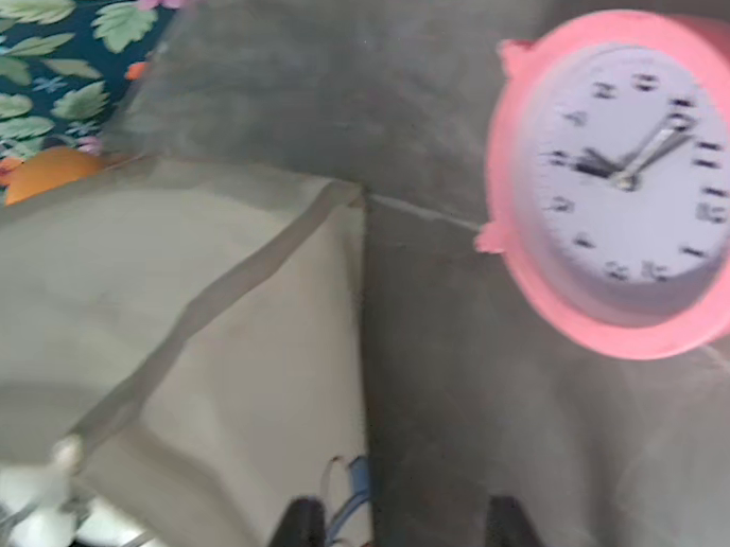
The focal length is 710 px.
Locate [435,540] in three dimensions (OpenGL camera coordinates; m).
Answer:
(0.037, -0.119, -0.384)

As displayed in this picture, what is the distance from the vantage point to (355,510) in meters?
0.327

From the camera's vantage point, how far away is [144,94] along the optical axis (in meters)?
0.636

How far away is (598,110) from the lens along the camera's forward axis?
0.230m

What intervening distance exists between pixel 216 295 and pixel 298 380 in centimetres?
4.7

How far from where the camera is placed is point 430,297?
0.362 meters

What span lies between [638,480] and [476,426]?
8.3 cm

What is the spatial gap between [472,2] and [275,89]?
0.595 feet

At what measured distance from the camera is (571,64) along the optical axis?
23.0 cm

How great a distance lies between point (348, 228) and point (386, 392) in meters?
0.088

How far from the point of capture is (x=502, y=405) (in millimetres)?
333

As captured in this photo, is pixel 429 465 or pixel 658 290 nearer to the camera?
pixel 658 290

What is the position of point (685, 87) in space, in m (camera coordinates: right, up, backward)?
(0.096, 0.052, -0.205)

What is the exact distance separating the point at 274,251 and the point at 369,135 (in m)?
0.102

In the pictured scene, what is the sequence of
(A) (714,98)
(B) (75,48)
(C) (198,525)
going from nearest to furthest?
1. (A) (714,98)
2. (C) (198,525)
3. (B) (75,48)

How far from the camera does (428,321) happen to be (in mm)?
365

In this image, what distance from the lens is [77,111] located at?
0.725m

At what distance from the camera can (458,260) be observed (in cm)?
34.1

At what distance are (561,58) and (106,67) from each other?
21.10 inches

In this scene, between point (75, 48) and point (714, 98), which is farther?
point (75, 48)

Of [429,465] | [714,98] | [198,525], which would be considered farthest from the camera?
[429,465]

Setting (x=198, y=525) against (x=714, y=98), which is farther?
(x=198, y=525)

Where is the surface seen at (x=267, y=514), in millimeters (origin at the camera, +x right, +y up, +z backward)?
(-33, -75, -267)
